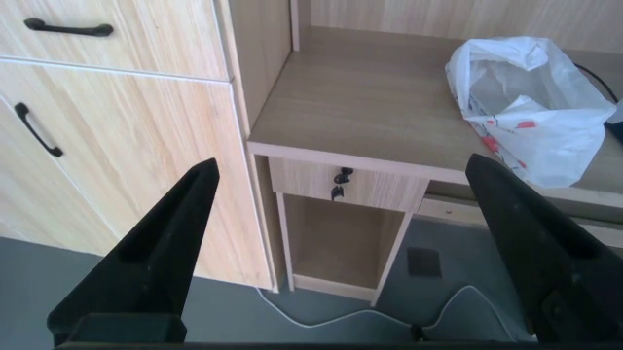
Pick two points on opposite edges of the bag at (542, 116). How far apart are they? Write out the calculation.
Real size ≈ 28.2 cm
Edge pixels: (467, 41), (589, 163)
Size in the image = √((589 − 467)² + (163 − 41)²) = 173 px
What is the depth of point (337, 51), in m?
0.754
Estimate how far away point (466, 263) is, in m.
1.154
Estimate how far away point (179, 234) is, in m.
0.094
